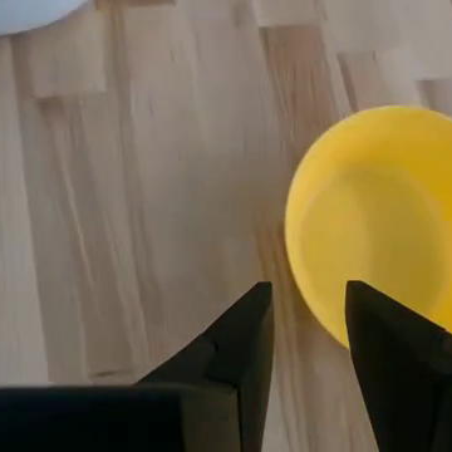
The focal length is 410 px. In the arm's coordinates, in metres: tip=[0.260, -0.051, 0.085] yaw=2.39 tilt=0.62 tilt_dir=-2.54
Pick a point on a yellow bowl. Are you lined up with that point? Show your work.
Yellow bowl: at (409, 215)
Spot straight below the gripper: (268, 312)
Gap right in the image ≈ 0.078 m
Gap up in the image ≈ 0.053 m
Image right, in the arm's axes = (cos(yaw), sin(yaw)) = (cos(2.39), sin(2.39)) = (-0.731, 0.683)
Image up, in the arm's axes = (-sin(yaw), cos(yaw)) = (-0.683, -0.731)
Move = gap right × image right + gap up × image up = 0.078 × (-0.731, 0.683) + 0.053 × (-0.683, -0.731) = (-0.093, 0.015) m
Target = tip + move = (0.260, -0.051) + (-0.093, 0.015) = (0.167, -0.036) m
Distance to move = √((-0.093)² + 0.015²) = 0.094 m
Lined up (within 0.02 m)? 0.094 ≥ 0.02, so no
